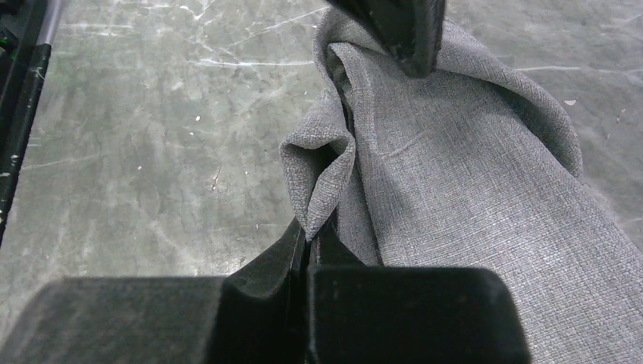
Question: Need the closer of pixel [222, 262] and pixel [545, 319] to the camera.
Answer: pixel [545, 319]

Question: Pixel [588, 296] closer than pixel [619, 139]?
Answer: yes

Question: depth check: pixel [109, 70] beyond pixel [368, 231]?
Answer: yes

